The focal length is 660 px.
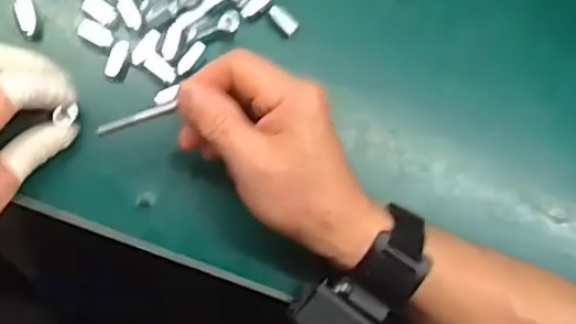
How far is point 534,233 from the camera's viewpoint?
17.72 inches

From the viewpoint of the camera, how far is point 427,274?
37.2 centimetres

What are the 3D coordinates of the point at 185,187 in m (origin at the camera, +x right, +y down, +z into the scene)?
(-0.065, 0.017, 0.423)

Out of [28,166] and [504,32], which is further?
[504,32]

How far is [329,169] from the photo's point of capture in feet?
1.212

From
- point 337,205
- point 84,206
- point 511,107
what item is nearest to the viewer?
point 337,205

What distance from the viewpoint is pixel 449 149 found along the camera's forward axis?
449 millimetres

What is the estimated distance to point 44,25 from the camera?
42.5 centimetres

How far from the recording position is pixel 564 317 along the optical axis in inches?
14.85

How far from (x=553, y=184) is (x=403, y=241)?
0.149 metres

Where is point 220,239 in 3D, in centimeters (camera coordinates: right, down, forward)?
(-4.3, 5.0, 42.3)

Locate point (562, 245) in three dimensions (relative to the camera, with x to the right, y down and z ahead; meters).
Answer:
(0.189, 0.057, 0.453)

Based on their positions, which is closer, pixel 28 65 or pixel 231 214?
pixel 28 65

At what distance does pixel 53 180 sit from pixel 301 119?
0.161 m

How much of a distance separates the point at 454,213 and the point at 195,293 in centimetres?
26.1

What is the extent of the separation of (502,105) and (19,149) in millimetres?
313

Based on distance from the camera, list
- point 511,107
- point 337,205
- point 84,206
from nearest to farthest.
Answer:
point 337,205
point 84,206
point 511,107

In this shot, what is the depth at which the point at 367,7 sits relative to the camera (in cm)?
45.2

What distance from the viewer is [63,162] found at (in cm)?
41.0

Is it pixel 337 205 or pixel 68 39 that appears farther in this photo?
pixel 68 39

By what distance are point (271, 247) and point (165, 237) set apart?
0.067 m

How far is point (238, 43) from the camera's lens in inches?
17.38

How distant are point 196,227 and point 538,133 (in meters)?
0.242
